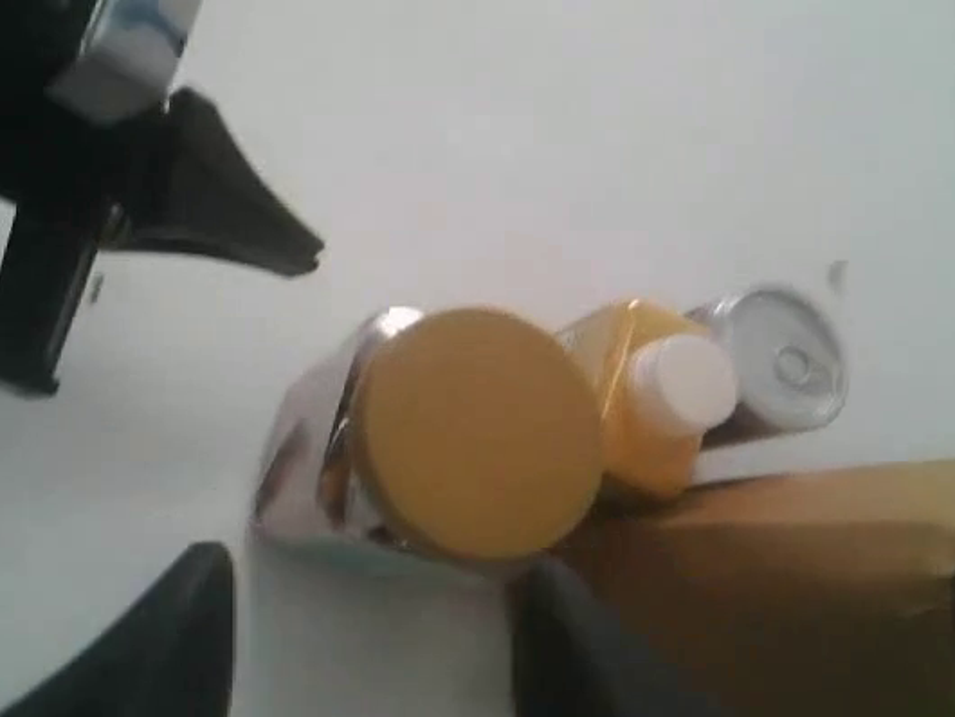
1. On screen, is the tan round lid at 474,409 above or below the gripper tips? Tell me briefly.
In the picture, the tan round lid at 474,409 is above the gripper tips.
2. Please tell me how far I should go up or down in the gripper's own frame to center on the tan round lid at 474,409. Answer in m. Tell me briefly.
Go 0.039 m down.
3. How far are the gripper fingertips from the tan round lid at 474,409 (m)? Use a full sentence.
The tan round lid at 474,409 sits 0.185 m from the gripper's fingertips.
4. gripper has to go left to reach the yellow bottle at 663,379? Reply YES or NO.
NO.
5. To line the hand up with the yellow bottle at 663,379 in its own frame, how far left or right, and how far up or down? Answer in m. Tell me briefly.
Move 0.109 m right and 0.043 m down.
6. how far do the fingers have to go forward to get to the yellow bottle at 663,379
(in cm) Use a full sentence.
Measured along the approach axis, the fingertips are short of the yellow bottle at 663,379 by 22.1 cm.
